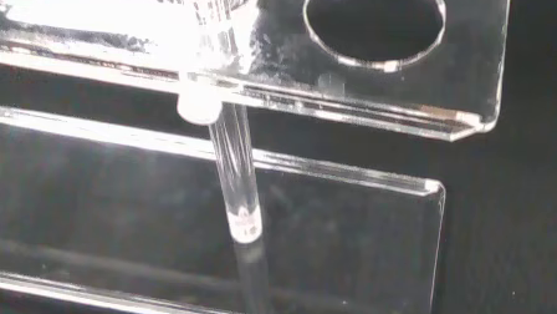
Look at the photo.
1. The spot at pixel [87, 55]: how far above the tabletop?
18 centimetres
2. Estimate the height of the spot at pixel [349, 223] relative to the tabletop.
0 centimetres
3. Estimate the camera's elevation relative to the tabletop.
37 centimetres
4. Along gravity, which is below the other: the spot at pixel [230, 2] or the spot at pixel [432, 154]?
the spot at pixel [432, 154]
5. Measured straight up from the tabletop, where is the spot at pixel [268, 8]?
19 centimetres
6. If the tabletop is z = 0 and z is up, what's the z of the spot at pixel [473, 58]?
19 centimetres
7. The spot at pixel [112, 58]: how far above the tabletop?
18 centimetres
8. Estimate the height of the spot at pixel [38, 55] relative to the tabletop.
18 centimetres
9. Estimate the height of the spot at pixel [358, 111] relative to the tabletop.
18 centimetres
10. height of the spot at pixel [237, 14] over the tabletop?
19 centimetres
